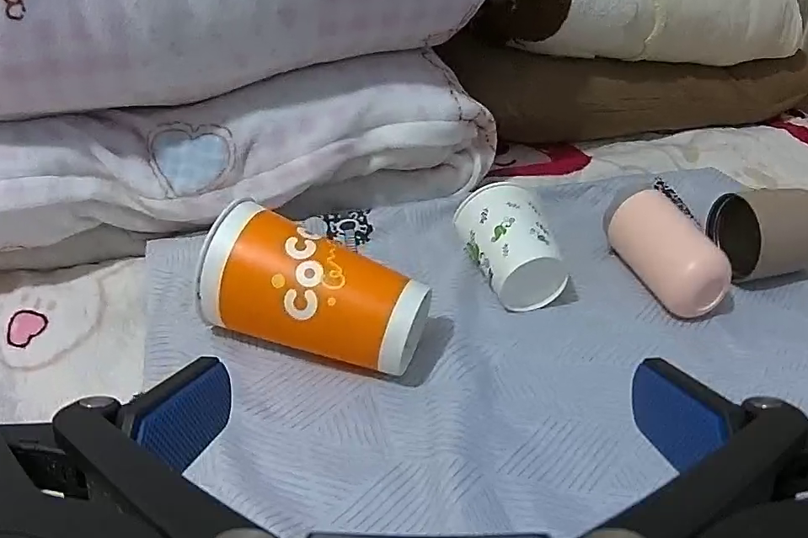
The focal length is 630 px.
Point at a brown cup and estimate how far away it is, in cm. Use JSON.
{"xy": [770, 231], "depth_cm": 45.8}
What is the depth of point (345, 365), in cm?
39.5
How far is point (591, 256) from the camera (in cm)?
51.8
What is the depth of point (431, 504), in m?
0.307
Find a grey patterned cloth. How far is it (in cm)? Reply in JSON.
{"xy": [508, 428], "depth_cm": 35.7}
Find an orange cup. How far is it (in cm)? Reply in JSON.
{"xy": [283, 284], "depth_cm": 36.7}
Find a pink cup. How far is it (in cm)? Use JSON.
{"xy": [649, 231], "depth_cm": 47.2}
